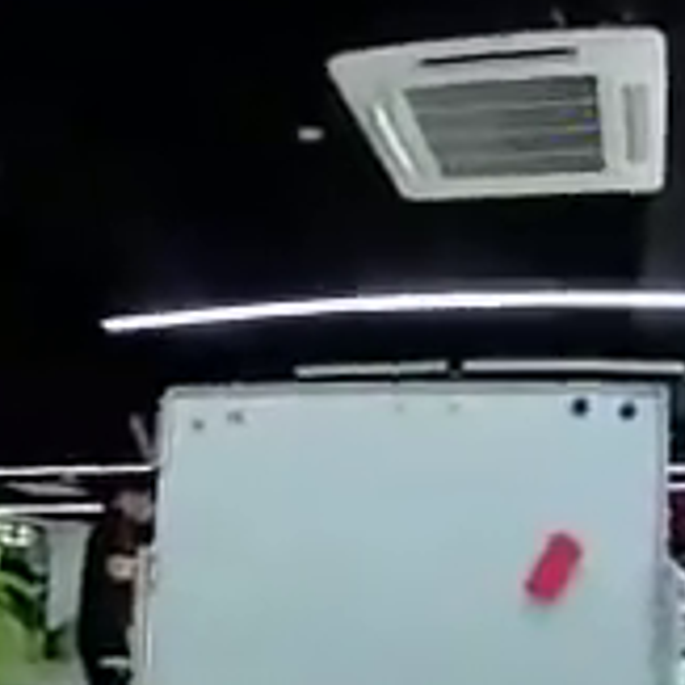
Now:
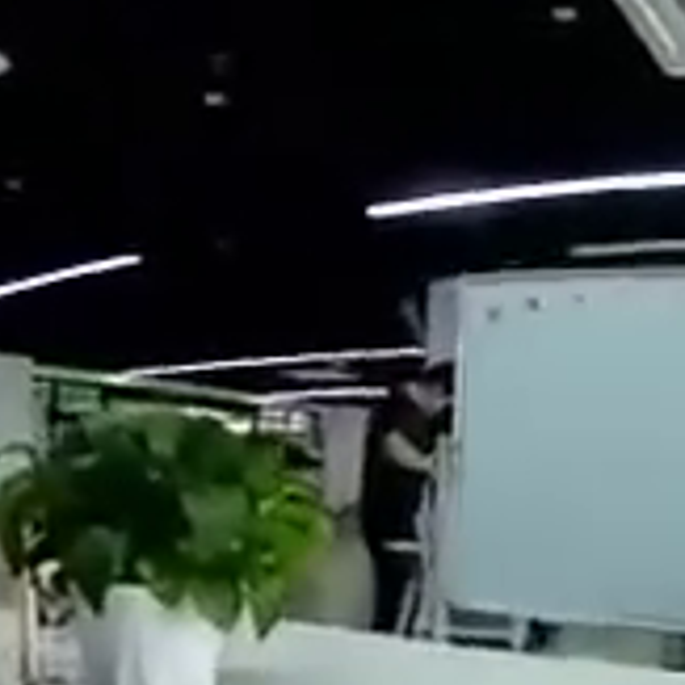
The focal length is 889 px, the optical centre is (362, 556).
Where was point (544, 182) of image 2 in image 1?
[278, 301]
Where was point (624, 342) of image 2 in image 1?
[322, 455]
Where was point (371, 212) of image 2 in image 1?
[107, 324]
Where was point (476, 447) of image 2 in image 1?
[172, 553]
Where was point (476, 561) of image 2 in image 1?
[173, 667]
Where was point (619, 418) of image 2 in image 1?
[315, 528]
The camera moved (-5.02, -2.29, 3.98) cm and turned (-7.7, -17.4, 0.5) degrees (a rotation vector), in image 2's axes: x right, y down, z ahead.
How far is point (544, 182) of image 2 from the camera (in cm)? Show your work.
Match in image 1: (278, 301)
Lens distortion: too large to triangulate
Depth by eye ≈ 404.7 cm
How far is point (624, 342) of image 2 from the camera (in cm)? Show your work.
Match in image 1: (322, 455)
Lens distortion: too large to triangulate
Depth by eye ≈ 141.0 cm
